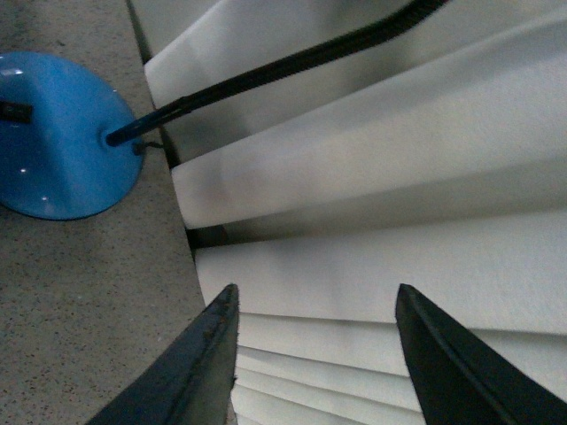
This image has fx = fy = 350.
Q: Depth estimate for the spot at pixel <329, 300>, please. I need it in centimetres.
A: That's 26.0 centimetres.
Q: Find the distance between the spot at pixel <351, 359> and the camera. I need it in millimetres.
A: About 259 millimetres from the camera.
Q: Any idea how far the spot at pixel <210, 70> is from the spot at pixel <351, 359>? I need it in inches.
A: ~10.8 inches
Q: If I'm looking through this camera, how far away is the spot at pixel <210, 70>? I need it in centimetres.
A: It's roughly 32.2 centimetres from the lens.
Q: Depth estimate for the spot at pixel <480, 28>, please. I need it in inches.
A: It's roughly 7.6 inches from the lens.
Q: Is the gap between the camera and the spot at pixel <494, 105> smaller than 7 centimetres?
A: no
